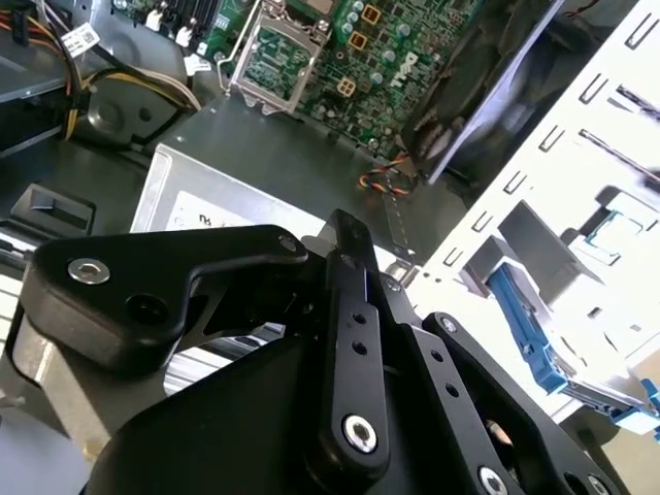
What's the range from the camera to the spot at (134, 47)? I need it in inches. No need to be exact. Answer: 12 inches
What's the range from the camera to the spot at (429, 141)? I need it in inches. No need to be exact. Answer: 9 inches
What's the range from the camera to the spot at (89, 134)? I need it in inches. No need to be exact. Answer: 13 inches
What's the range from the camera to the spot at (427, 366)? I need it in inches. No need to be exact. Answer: 3 inches
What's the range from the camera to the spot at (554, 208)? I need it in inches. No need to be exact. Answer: 14 inches
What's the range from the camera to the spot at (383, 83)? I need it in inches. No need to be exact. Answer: 12 inches
